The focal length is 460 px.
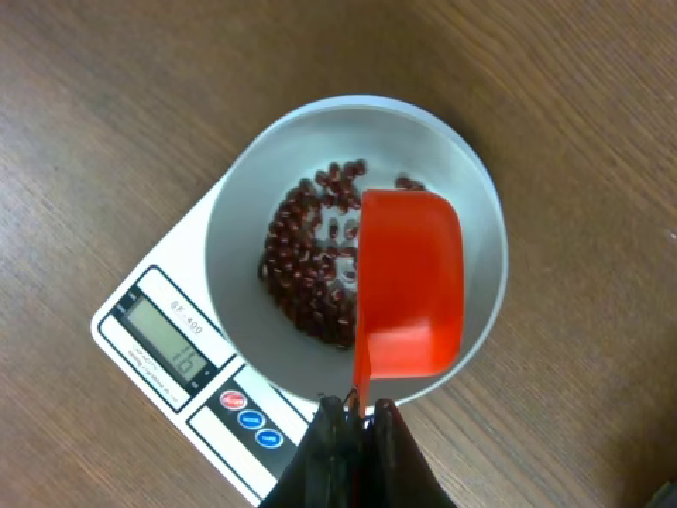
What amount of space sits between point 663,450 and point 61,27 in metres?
0.432

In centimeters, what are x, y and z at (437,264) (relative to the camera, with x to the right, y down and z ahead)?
(2.4, 0.3, 10.8)

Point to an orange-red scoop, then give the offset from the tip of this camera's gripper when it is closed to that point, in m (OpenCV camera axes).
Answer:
(411,302), offset (0.011, -0.024, 0.010)

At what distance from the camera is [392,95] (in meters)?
0.261

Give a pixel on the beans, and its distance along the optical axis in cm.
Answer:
[306, 268], 22.1 cm

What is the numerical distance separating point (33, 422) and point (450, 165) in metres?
0.291

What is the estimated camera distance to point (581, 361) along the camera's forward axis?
25.4 centimetres

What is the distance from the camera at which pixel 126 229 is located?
0.280 metres

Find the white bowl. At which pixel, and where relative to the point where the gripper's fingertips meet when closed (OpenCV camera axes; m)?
[240, 199], offset (-0.047, -0.058, 0.103)

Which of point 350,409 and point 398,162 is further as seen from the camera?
point 398,162

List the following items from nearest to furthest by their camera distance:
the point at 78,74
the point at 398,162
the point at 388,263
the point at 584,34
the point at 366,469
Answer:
the point at 366,469, the point at 388,263, the point at 398,162, the point at 584,34, the point at 78,74

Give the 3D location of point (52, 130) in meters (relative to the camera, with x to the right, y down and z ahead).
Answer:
(-0.171, -0.074, 0.283)

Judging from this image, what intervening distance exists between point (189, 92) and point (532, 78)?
0.651 feet

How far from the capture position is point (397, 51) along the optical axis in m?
0.260

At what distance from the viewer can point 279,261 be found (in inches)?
8.66

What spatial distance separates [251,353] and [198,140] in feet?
0.473

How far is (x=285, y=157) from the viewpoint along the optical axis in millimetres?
203

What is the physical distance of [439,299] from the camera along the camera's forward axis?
106 millimetres

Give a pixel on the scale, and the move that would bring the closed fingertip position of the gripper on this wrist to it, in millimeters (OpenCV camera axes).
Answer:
[169, 339], offset (-99, 13, 165)

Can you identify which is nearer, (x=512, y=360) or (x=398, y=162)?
(x=398, y=162)

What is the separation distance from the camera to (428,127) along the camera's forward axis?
0.179 meters
